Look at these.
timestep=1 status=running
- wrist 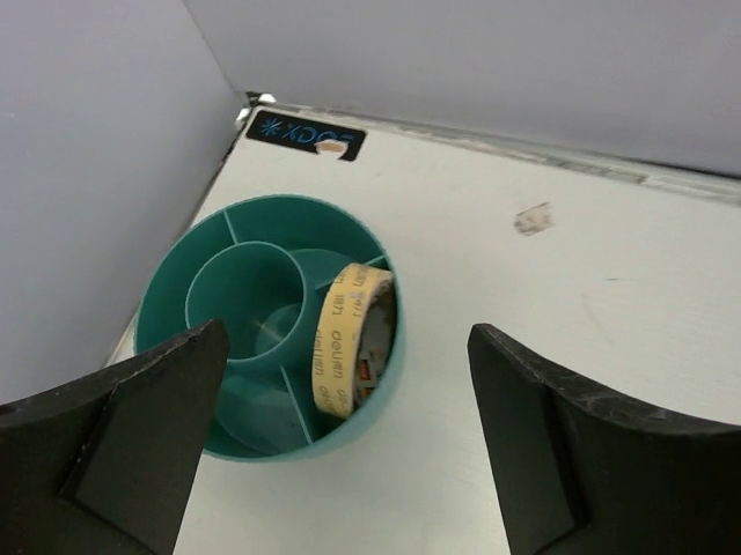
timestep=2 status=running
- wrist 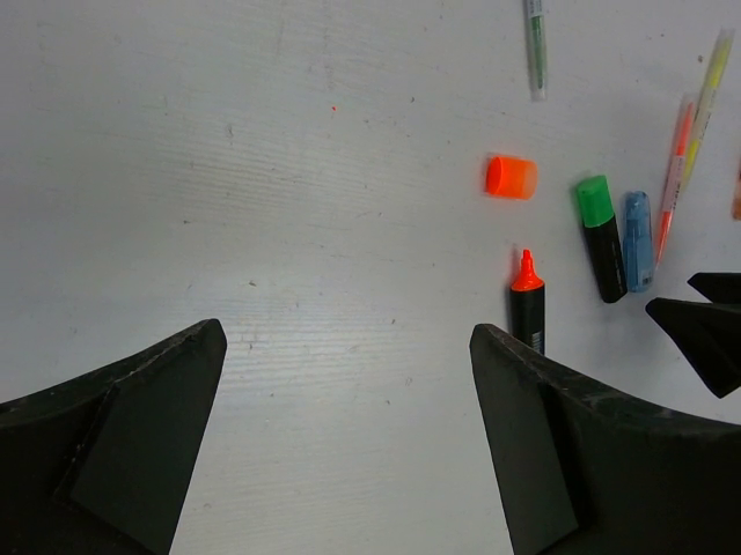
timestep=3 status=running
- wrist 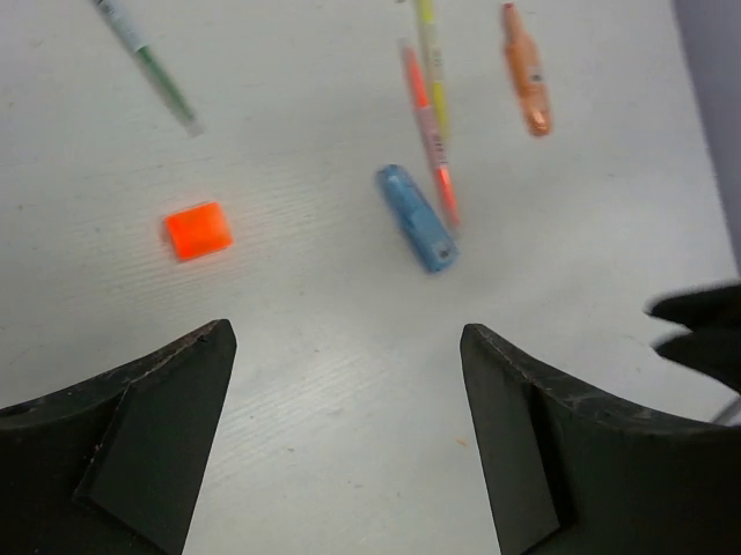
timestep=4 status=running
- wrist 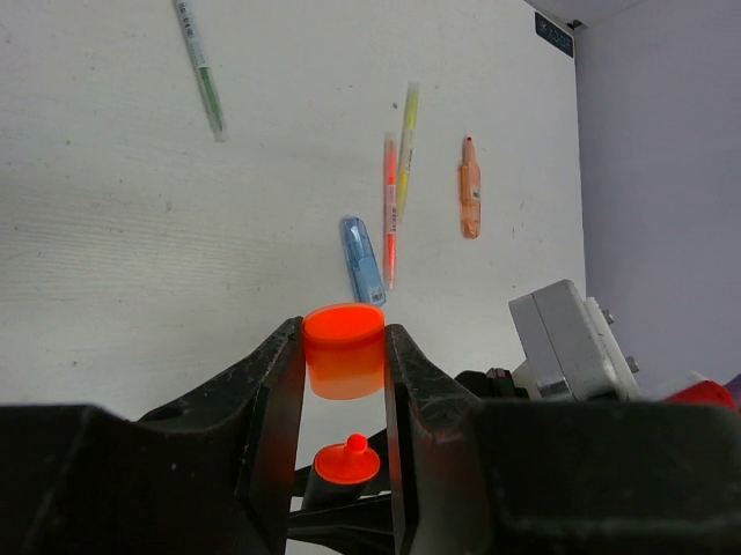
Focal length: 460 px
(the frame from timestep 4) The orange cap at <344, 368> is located 1.3 centimetres from the end effector's fingertips.
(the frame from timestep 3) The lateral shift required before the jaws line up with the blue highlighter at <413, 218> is 4.2 centimetres right.
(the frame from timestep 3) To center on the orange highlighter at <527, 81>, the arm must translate right.
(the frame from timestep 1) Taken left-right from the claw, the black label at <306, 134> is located 4.6 centimetres left.
